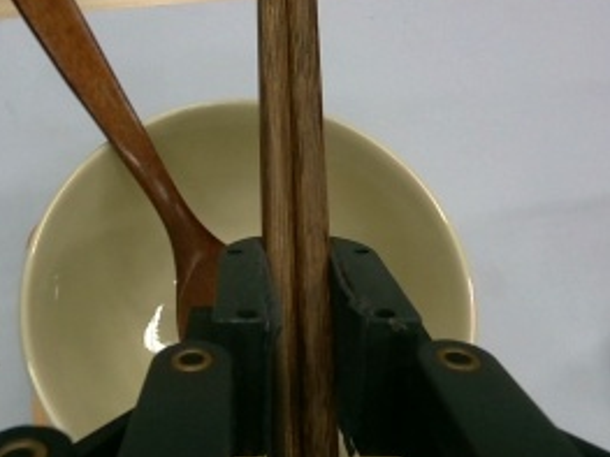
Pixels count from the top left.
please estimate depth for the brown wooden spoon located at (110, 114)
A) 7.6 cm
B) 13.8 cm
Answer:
B
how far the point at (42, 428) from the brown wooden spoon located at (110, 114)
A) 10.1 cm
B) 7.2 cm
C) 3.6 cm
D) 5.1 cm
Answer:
A
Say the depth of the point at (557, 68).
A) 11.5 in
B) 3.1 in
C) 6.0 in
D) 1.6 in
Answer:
A
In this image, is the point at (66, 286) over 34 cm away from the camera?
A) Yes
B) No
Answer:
B
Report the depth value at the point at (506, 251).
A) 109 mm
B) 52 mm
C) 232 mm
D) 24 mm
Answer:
C
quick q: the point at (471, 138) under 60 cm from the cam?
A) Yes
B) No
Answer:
A
